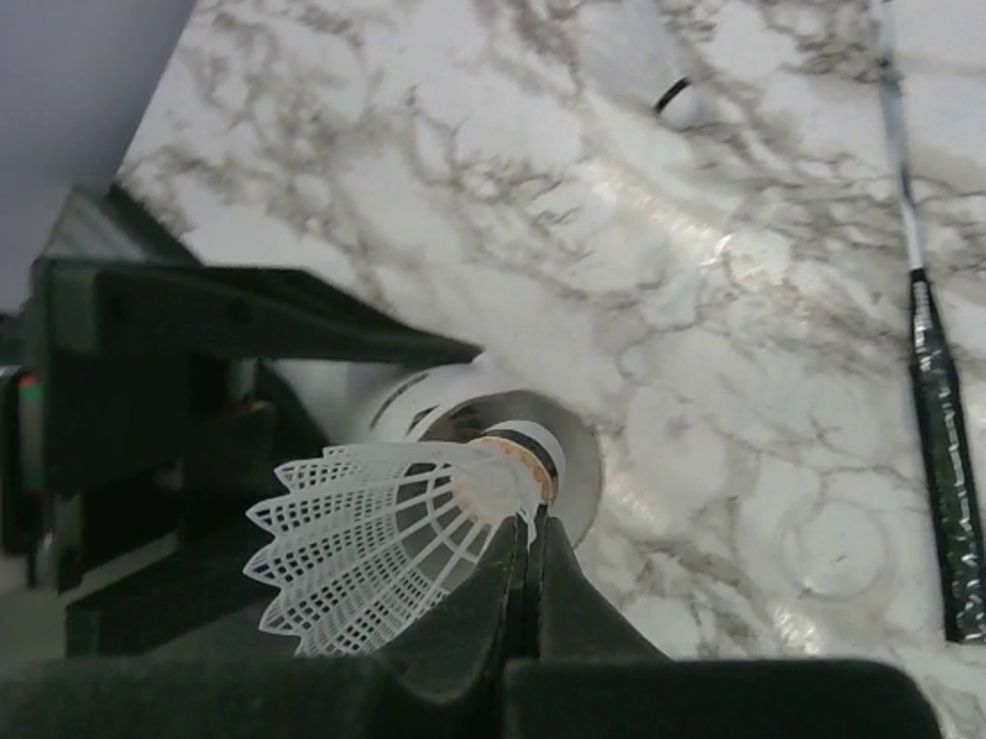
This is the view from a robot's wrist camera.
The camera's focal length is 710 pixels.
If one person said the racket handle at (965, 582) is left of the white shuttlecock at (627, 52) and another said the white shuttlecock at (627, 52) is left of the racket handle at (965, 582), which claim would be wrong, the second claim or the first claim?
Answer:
the first claim
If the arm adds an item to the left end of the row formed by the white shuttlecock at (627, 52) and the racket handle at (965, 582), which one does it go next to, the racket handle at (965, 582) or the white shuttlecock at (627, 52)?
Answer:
the white shuttlecock
